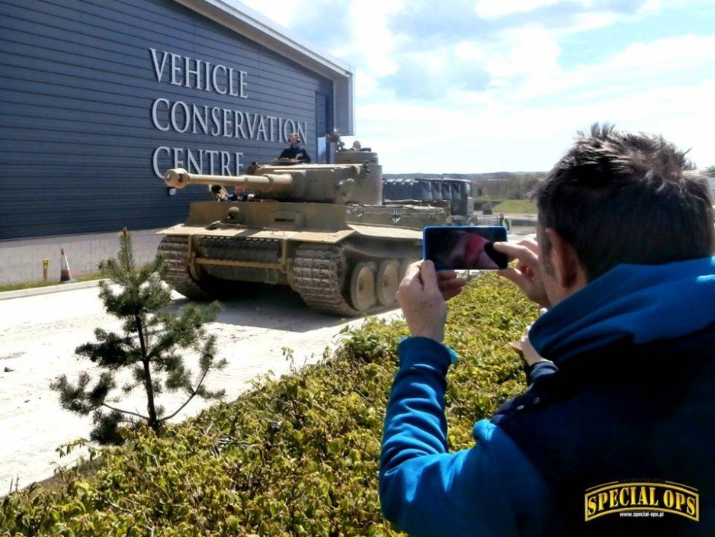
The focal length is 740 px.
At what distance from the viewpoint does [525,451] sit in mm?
1211

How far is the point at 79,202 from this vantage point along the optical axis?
53.9 ft

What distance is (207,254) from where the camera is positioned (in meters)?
11.4

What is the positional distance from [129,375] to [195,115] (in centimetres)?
1402

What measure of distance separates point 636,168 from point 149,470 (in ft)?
7.87

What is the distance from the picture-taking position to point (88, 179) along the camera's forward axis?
54.6 ft

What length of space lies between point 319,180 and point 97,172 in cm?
709

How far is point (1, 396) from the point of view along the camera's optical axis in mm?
6594

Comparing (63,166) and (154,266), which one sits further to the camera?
(63,166)

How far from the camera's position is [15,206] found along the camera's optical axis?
14.8 m

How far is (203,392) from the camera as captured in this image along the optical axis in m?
4.50

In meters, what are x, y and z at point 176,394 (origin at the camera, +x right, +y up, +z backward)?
(-1.59, -1.11, -6.50)

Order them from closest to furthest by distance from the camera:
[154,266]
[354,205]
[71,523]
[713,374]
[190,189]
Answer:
1. [713,374]
2. [71,523]
3. [154,266]
4. [354,205]
5. [190,189]

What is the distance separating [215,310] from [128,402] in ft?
7.12

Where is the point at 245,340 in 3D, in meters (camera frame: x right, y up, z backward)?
(-1.37, -0.88, -9.04)

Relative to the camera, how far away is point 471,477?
1278 millimetres

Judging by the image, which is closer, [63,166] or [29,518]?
[29,518]

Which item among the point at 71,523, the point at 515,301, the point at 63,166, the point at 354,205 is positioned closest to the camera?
the point at 71,523

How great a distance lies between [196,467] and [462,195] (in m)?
16.7

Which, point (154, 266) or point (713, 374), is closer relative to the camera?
point (713, 374)

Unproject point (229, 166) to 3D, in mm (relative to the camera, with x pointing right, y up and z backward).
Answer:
(-3745, 2968, -21594)

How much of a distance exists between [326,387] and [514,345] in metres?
2.02

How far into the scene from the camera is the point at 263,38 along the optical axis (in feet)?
74.2
